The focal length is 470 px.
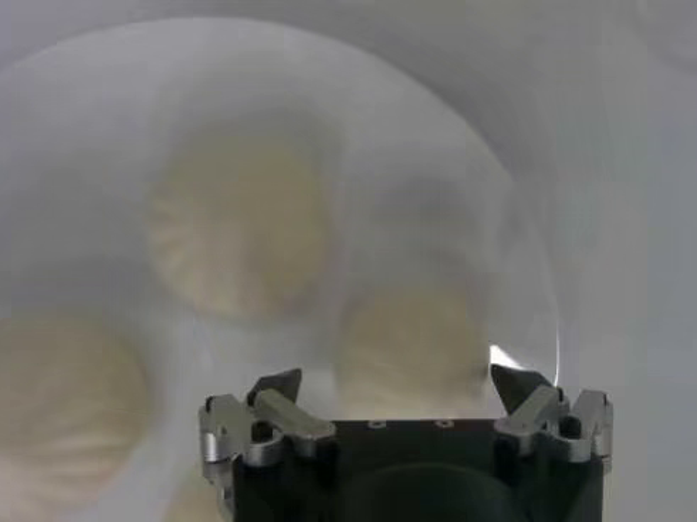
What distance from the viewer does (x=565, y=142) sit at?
26.2 cm

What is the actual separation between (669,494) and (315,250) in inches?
11.11

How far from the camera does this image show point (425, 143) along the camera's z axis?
23.1 centimetres

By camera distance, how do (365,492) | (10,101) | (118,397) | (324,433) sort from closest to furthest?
(365,492) < (324,433) < (10,101) < (118,397)

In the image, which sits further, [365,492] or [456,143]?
[456,143]

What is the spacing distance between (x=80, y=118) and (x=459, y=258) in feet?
0.601

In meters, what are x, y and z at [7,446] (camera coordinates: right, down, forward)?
(-0.141, 0.077, 0.201)

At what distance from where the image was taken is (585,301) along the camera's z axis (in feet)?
0.882

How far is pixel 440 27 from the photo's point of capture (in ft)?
0.801

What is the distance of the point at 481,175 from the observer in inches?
9.37

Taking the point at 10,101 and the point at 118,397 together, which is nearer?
the point at 10,101

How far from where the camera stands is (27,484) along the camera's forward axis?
0.202 metres

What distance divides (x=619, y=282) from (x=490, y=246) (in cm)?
9.6

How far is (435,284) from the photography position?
0.243 metres

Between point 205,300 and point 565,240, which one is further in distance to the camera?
point 565,240

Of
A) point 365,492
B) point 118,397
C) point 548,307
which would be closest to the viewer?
point 365,492

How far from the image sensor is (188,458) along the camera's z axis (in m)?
0.223

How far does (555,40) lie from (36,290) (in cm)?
29.0

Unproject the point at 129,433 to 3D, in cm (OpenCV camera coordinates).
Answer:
(-9.8, 7.8, 21.4)

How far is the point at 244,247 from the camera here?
22.3 cm

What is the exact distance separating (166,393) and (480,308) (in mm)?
161

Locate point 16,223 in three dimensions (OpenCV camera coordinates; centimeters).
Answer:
(-13.6, -1.5, 19.9)

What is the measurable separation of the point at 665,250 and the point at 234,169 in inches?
10.26
